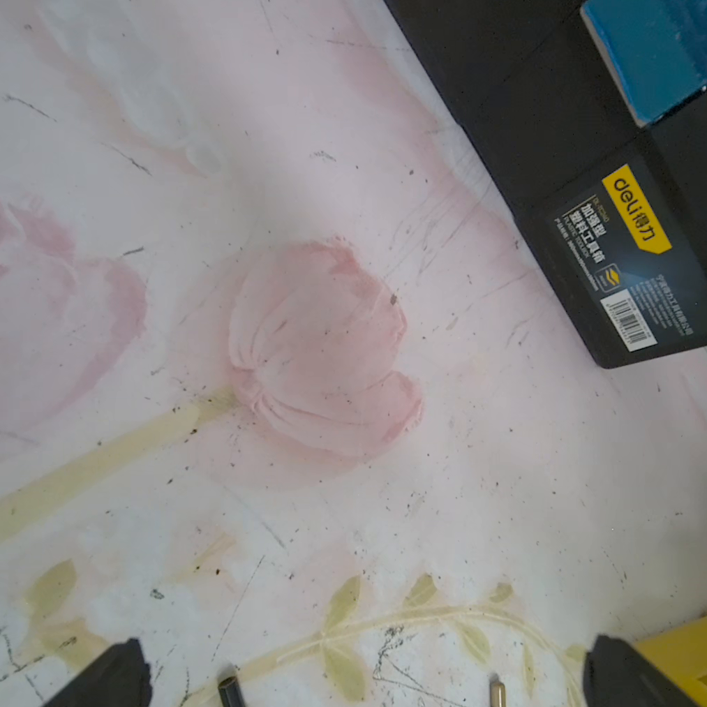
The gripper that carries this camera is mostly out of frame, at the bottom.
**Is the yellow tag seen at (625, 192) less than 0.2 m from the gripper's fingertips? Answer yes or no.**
no

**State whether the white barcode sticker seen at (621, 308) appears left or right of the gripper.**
right

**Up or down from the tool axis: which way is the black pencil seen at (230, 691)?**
down

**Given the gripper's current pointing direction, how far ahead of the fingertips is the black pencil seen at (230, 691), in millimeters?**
51 mm

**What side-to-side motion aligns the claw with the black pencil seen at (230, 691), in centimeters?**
5.2 cm left

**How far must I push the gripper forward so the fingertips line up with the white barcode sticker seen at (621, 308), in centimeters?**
25.0 cm

